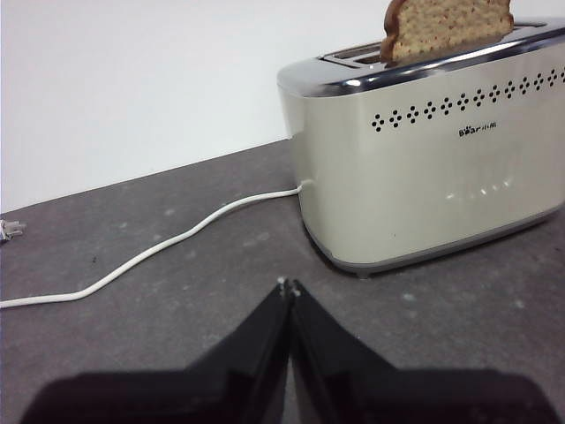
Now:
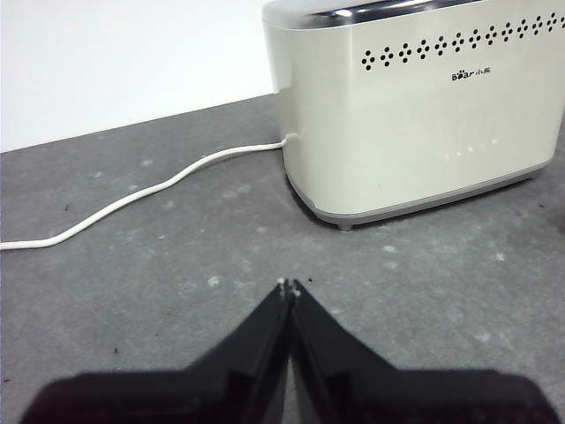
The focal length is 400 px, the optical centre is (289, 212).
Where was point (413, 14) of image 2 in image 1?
[419, 80]
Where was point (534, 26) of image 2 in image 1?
[535, 82]
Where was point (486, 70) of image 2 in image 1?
[492, 125]
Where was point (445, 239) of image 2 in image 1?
[463, 287]
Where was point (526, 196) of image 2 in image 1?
[542, 240]
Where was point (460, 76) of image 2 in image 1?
[467, 131]
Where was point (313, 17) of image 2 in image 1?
[325, 87]
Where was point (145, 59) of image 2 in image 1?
[166, 113]
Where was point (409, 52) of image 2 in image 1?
[416, 113]
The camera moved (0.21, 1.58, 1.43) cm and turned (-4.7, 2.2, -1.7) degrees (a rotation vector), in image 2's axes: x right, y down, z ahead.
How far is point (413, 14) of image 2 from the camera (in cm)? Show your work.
In image 1: (419, 80)
Lens distortion: small
Corrected for the turn = (419, 80) rotated by (4.7, -2.2, 1.7) degrees = (410, 48)
Shift in y = 48 - 14 = 34 px
Pixels from centre = 48 - 212 = -164 px
Depth = (focal length × move down - pixels from centre × move ahead) / shift = (400 × 1.58 - (-164) × 1.43) / 34 = (632 - (-234.52)) / 34 = 866.52 / 34 = 25.5 cm
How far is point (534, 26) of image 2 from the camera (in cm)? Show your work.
In image 1: (535, 82)
Lens distortion: small
Corrected for the turn = (535, 82) rotated by (4.7, -2.2, 1.7) degrees = (525, 55)
Shift in y = 55 - 26 = 29 px
Pixels from centre = 55 - 212 = -157 px
Depth = (focal length × move down - pixels from centre × move ahead) / shift = (400 × 1.58 - (-157) × 1.43) / 29 = (632 - (-224.51)) / 29 = 856.51 / 29 = 29.5 cm
